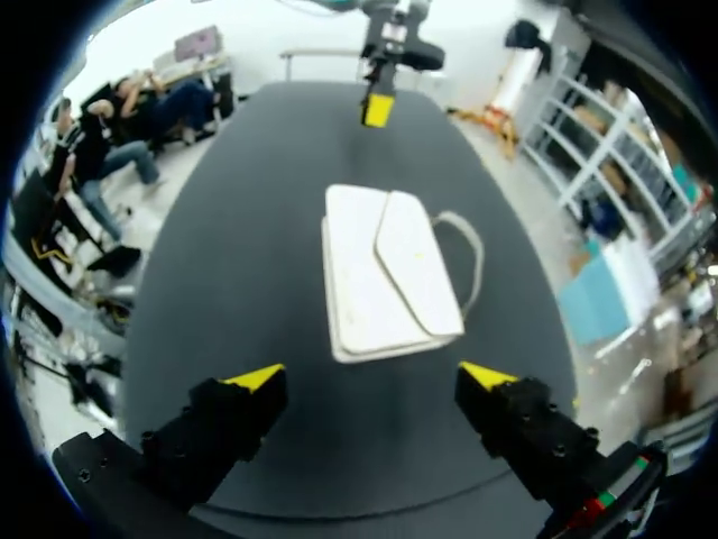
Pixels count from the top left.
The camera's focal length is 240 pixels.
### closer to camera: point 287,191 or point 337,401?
point 337,401

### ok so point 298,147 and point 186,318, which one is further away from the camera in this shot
point 298,147

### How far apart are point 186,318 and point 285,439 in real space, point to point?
18.3 cm

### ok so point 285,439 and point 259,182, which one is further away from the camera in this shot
point 259,182

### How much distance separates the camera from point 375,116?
23.9 cm

